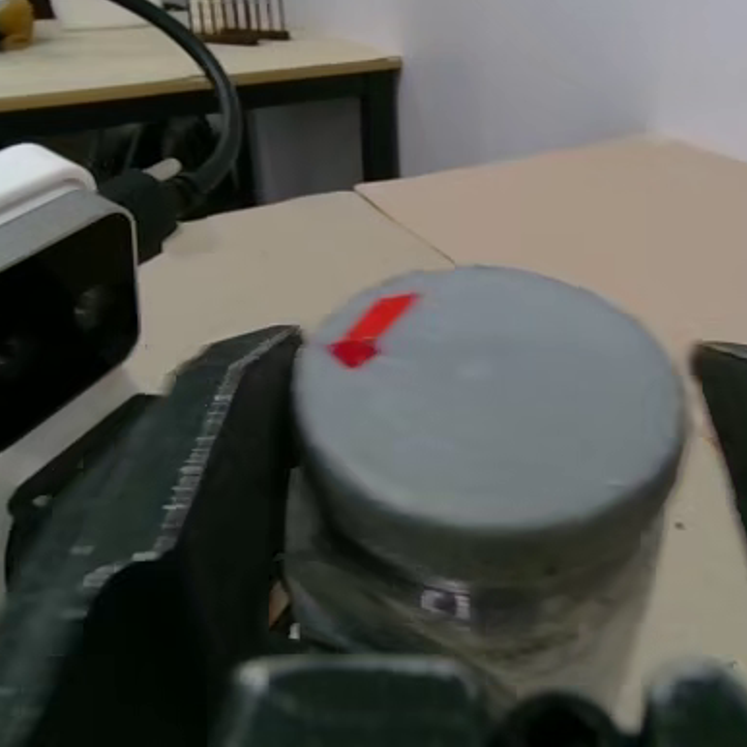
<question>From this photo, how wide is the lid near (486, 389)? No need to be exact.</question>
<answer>4 cm</answer>
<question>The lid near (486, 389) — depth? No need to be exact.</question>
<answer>9 cm</answer>
